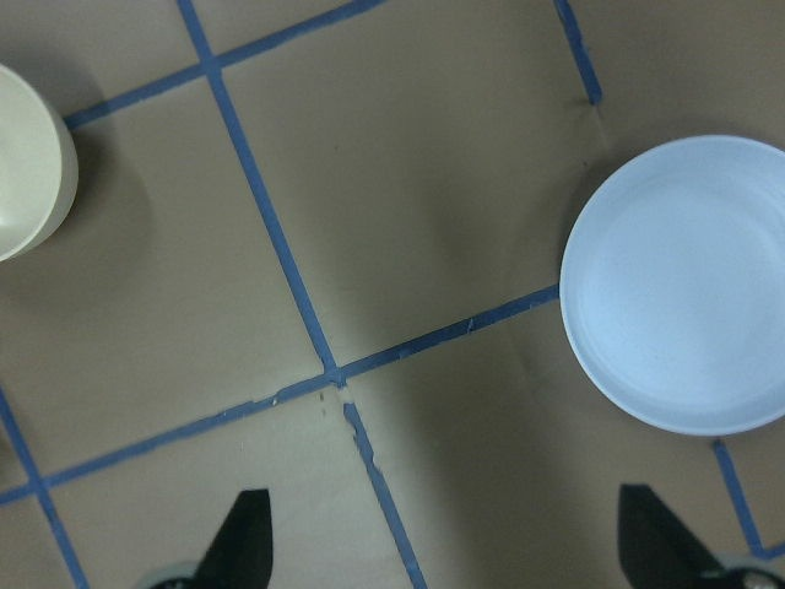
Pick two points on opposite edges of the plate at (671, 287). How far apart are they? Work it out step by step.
True span ≈ 19.2 cm
Edge pixels: (672, 141), (672, 431)
Span in the image = 431 - 141 = 290 px
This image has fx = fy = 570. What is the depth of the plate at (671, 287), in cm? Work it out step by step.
Depth = focal length × true span / span in the image = 570 × 19.2 / 290 = 37.7 cm
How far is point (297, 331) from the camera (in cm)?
41.2
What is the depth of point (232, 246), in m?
0.409
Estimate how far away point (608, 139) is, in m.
0.398
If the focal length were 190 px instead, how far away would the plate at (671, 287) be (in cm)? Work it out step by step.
Depth = focal length × true span / span in the image = 190 × 19.2 / 290 = 12.6 cm
